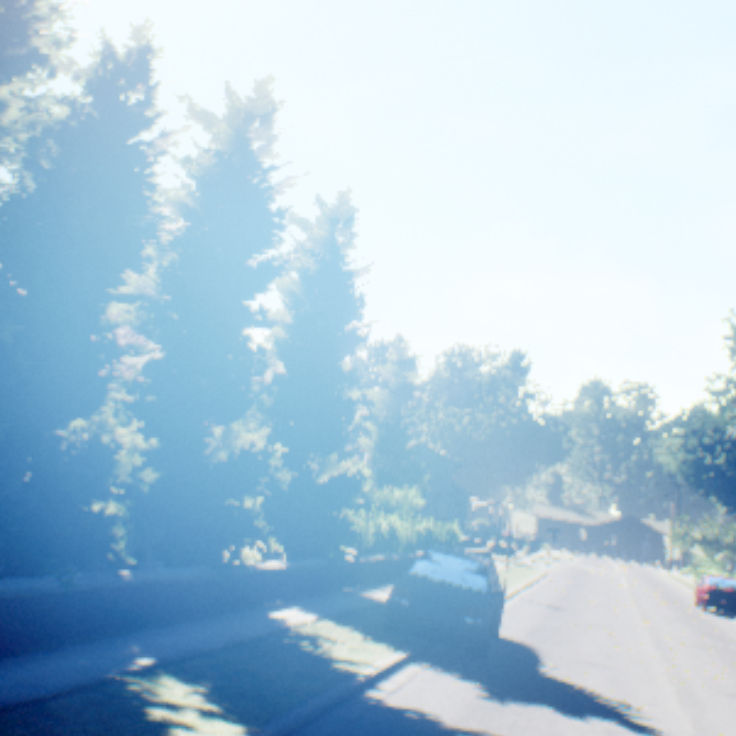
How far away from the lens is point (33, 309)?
11.0 m

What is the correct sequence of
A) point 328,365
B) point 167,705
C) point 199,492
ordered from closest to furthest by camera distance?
point 167,705 → point 199,492 → point 328,365

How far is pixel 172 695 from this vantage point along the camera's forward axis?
9.28 m

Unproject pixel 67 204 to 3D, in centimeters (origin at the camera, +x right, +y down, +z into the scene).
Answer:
(-464, -256, 1159)

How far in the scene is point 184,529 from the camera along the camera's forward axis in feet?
51.8

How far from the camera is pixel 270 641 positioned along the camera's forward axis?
1325 centimetres

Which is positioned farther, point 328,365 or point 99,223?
point 328,365

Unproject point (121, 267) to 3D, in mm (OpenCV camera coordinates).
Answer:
(-3956, -1667, 12272)

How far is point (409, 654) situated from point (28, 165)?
10.3 m

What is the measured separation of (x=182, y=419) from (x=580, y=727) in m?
8.13

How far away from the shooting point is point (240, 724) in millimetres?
8708

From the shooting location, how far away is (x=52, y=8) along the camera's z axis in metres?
8.42

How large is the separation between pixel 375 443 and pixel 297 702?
5710cm

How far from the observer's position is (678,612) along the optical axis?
36.8 m

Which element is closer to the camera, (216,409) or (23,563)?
(23,563)

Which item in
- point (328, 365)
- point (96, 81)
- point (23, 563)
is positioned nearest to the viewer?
point (23, 563)

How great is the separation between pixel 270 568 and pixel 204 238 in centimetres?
695

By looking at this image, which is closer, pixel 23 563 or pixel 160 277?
pixel 23 563

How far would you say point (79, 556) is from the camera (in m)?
11.7

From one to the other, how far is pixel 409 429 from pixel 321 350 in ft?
152

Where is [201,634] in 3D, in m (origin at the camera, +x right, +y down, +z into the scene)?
(-2.56, 3.85, 12.88)

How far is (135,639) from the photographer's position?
11709 mm

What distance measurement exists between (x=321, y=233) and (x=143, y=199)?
1062 cm
